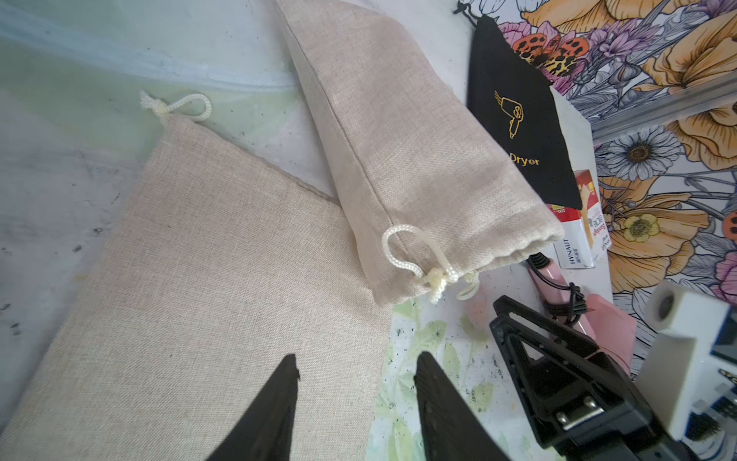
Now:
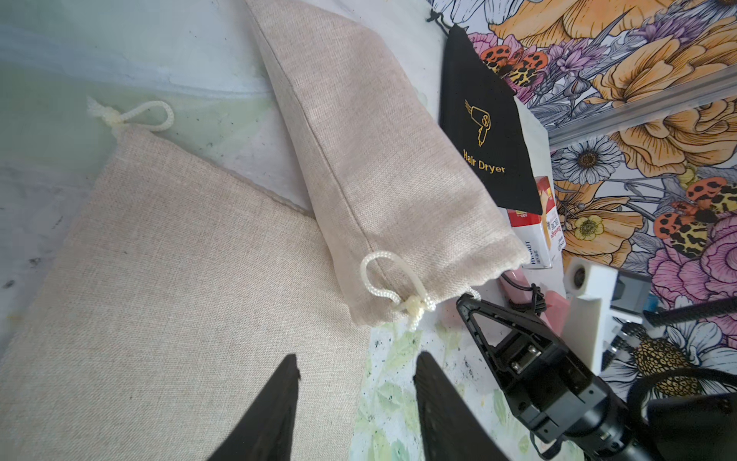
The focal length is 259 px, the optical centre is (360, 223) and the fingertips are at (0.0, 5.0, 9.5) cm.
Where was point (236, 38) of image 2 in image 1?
[267, 37]
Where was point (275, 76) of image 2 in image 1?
[301, 68]
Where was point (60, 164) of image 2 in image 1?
[118, 148]
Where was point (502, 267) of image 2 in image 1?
[529, 237]
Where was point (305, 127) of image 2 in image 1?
[328, 112]
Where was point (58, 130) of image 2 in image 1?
[116, 119]
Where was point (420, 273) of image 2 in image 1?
[442, 246]
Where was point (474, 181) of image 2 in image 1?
[498, 152]
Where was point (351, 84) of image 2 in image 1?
[373, 69]
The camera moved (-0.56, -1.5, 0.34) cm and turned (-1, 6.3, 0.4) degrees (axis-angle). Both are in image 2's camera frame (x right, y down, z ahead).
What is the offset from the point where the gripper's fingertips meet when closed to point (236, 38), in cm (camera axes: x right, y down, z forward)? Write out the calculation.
In image 1: (267, 37)
Lens distortion: small
Corrected for the turn = (267, 37) rotated by (1, -6.3, -0.4) degrees = (230, 22)
Disparity in y = 22 − 38 = -16 px
Pixels from centre = 22 − 223 = -201 px
Depth = (focal length × move down − pixels from centre × move ahead) ÷ disparity = (259 × (-1.5) − (-201) × 0.34) ÷ (-16) = (-388.5 − (-68.34)) ÷ (-16) = -320.16 ÷ (-16) = 20.0 cm
Right of the camera ≈ -9.6 cm
Down from the camera ≈ -13.4 cm
From the fingertips = (right, down, depth) − fingertips = (-9.6, -13.4, 20.0) − (0.0, 5.0, 9.5) = (-9.6, -18.4, 10.5) cm
Would the fingertips close on that exact spot? no
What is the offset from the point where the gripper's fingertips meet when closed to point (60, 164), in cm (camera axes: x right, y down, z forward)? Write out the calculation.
In image 1: (118, 148)
Lens distortion: small
Corrected for the turn = (118, 148) rotated by (1, -6.3, -0.4) degrees = (56, 136)
Disparity in y = 136 − 164 = -28 px
Pixels from centre = 136 − 223 = -87 px
Depth = (focal length × move down − pixels from centre × move ahead) ÷ disparity = (259 × (-1.5) − (-87) × 0.34) ÷ (-28) = (-388.5 − (-29.58)) ÷ (-28) = -358.92 ÷ (-28) = 12.8 cm
Right of the camera ≈ -14.9 cm
Down from the camera ≈ -2.7 cm
From the fingertips = (right, down, depth) − fingertips = (-14.9, -2.7, 12.8) − (0.0, 5.0, 9.5) = (-14.9, -7.7, 3.3) cm
Would the fingertips close on that exact spot? no
